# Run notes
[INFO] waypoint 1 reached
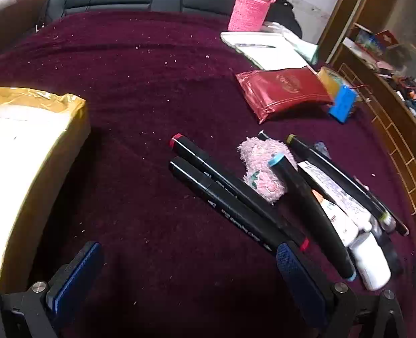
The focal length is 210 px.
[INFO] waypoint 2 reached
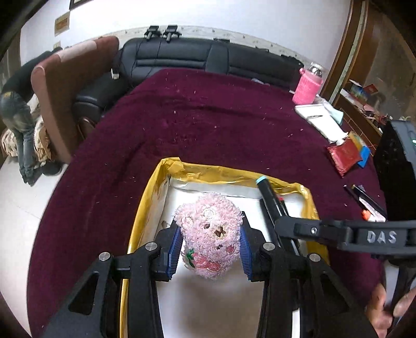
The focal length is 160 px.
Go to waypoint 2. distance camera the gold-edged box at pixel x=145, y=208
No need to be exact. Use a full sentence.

Measured from the camera, the gold-edged box at pixel x=145, y=208 is 5 inches away.

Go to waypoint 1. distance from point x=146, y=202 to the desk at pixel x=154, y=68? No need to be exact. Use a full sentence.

In the real scene, point x=146, y=202 and the desk at pixel x=154, y=68 are separated by 8 inches, point to point.

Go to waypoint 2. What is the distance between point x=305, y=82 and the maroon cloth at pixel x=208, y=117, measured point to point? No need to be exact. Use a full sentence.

The distance from point x=305, y=82 to the maroon cloth at pixel x=208, y=117 is 16 inches.

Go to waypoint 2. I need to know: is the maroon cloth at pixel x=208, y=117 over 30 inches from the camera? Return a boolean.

False

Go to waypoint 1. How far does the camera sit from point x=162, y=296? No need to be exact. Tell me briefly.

The depth at point x=162, y=296 is 4 inches.

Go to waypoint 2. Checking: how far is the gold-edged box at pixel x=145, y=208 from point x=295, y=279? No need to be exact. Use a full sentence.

The distance of the gold-edged box at pixel x=145, y=208 from point x=295, y=279 is about 5 inches.

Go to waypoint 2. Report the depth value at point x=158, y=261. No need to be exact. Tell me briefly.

Along the camera's viewing axis, point x=158, y=261 is 3 inches out.

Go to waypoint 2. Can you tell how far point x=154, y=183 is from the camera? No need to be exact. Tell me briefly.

Point x=154, y=183 sits 5 inches from the camera.

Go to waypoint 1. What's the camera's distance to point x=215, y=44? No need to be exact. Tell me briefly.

Point x=215, y=44 has a depth from the camera of 14 inches.

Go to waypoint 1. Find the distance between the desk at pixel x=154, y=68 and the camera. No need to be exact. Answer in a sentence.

The distance from the camera to the desk at pixel x=154, y=68 comes out to 10 inches.

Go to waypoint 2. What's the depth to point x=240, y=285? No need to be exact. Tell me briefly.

The depth at point x=240, y=285 is 5 inches.

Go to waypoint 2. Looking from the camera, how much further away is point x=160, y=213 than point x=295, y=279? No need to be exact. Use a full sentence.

Taking point x=295, y=279 as the reference, point x=160, y=213 is farther away by 4 inches.

